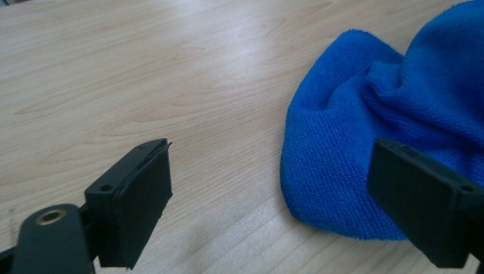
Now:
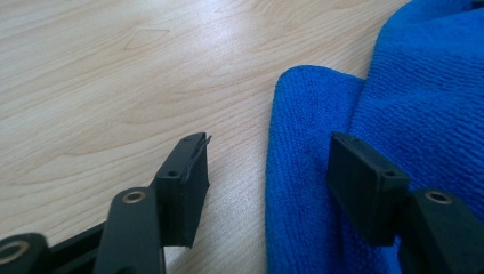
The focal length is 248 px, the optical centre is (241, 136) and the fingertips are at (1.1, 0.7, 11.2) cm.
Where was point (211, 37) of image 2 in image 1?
[234, 53]
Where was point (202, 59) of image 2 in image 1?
[226, 68]
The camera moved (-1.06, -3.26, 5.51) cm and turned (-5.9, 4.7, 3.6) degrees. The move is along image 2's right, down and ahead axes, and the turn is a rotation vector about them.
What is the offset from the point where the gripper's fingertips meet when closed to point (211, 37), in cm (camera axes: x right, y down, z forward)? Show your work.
Match in image 1: (234, 53)
Lens distortion: small, but the point shifts too little to triangulate reliably
Depth by eye ≈ 16.3 cm
Right of the camera = (x − centre x) × depth / focal length = (211 − 241) × 16.3 / 248 = -2.0 cm
Down from the camera = (y − centre y) × depth / focal length = (37 − 136) × 16.3 / 248 = -6.5 cm
From the fingertips = (right, down, depth) − fingertips = (-2.0, -6.5, 16.3) − (1.1, 0.7, 11.2) = (-3.1, -7.2, 5.1) cm
Would closing now pinch that exact spot? no
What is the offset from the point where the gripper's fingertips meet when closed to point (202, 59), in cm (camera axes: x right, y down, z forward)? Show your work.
Match in image 1: (226, 68)
Lens distortion: small
With the camera's turn undone = (226, 68) rotated by (5.9, -4.7, -3.6) degrees = (199, 41)
Shift in y = 41 − 59 = -18 px
Pixels from centre = 41 − 136 = -95 px
Depth = (focal length × move down − pixels from centre × move ahead) / shift = (248 × (-3.26) − (-95) × 5.51) / (-18) = (-808.48 − (-523.45)) / (-18) = -285.03 / (-18) = 15.8 cm
Right of the camera = (x − centre x) × depth / focal length = (202 − 241) × 15.8 / 248 = -2.5 cm
Down from the camera = (y − centre y) × depth / focal length = (59 − 136) × 15.8 / 248 = -4.9 cm
From the fingertips = (right, down, depth) − fingertips = (-2.5, -4.9, 15.8) − (1.1, 0.7, 11.2) = (-3.6, -5.6, 4.6) cm
Would closing now pinch that exact spot? no
